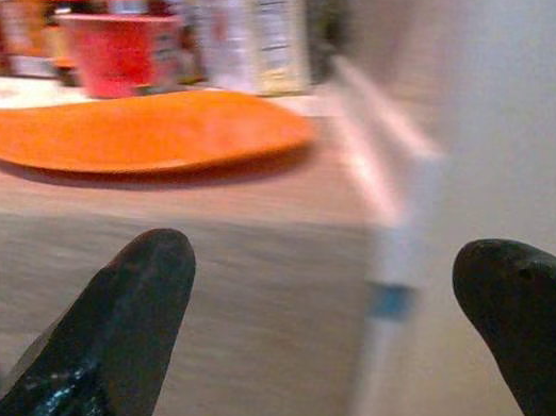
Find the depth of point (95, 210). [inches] 8.1 in
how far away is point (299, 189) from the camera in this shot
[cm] 23.1 cm
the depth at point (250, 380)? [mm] 256 mm
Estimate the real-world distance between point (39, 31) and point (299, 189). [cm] 52.2 cm
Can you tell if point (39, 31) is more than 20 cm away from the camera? Yes
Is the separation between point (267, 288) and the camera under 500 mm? Yes
